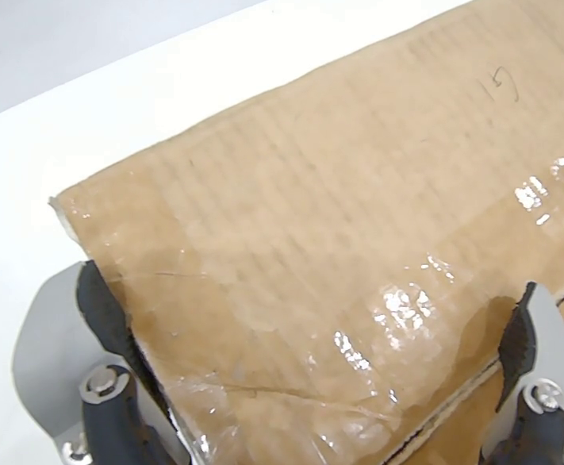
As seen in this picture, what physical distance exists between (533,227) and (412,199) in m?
0.046

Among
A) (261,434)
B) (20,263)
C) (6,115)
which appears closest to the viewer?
(261,434)

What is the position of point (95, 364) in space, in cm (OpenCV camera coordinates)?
(-3.9, 2.8, 8.2)

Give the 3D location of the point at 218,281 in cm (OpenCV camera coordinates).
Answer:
(-1.8, 1.4, 11.2)

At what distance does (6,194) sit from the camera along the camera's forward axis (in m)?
0.297

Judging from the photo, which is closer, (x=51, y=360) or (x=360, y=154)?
(x=51, y=360)

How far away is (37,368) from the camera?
80 millimetres

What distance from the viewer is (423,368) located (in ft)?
0.344

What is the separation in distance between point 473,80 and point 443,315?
0.097m

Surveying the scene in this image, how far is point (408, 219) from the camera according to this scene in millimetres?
123

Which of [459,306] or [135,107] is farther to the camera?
[135,107]

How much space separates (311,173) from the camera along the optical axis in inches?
5.04

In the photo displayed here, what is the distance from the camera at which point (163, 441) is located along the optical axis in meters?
0.076

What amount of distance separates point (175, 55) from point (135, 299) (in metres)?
0.300

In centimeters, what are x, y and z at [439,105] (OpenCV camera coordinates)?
(5.9, -4.8, 14.2)

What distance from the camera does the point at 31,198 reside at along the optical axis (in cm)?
29.7

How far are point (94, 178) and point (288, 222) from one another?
6.0 centimetres

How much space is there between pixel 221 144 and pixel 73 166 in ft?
0.741

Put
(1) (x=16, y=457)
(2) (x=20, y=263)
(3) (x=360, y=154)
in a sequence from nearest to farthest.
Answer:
(3) (x=360, y=154), (1) (x=16, y=457), (2) (x=20, y=263)

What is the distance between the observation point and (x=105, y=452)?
0.066m

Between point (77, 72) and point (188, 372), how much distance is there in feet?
1.219

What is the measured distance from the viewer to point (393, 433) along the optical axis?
97 millimetres
